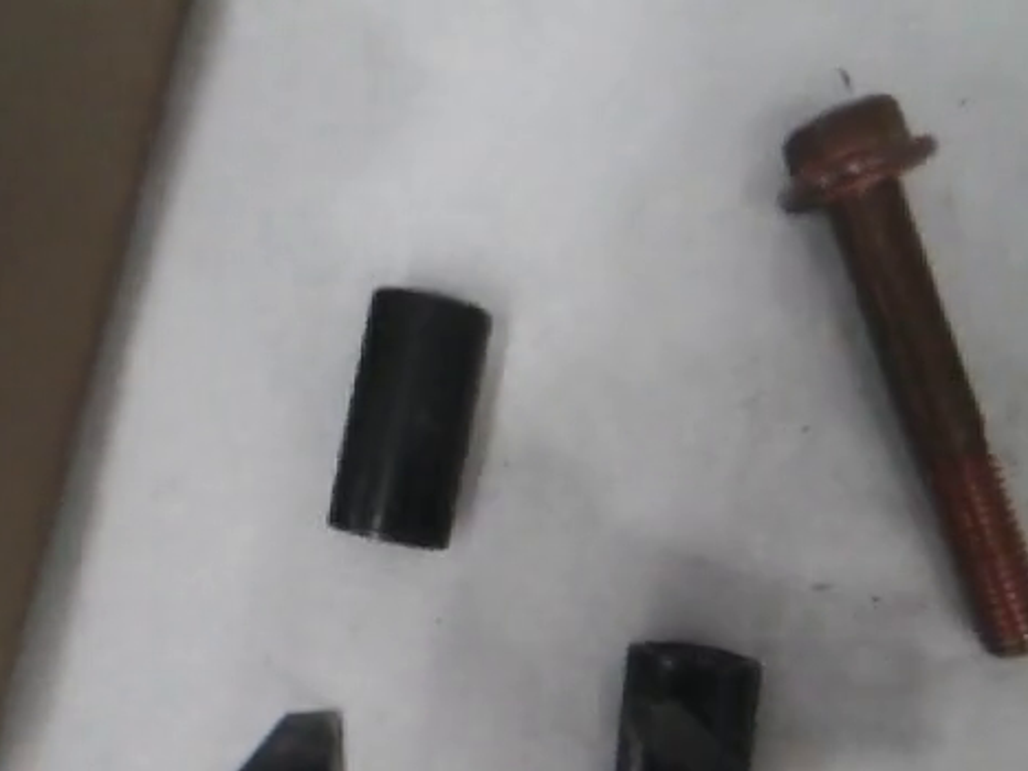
1. Tell me how long the short black sleeve is, end to end. In centimetres, please. Format: JSON
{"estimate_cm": 3}
2. Need depth of the short black sleeve from the camera. In centimetres, please. Format: JSON
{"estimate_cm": 14}
3. How far away from the viewer does the copper-coloured bolt sit? In centimetres, please. Format: JSON
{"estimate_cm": 14}
